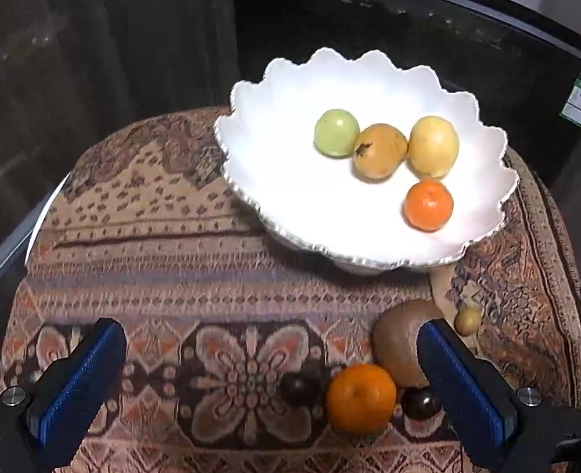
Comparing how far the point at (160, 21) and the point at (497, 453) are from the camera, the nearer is the point at (497, 453).
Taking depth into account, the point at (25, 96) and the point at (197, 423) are 39cm apart.
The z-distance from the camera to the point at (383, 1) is 40cm.
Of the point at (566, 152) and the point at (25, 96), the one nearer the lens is the point at (25, 96).
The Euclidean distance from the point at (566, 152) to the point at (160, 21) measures 65cm.
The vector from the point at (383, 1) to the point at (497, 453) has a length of 51cm.
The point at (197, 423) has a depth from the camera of 22cm.
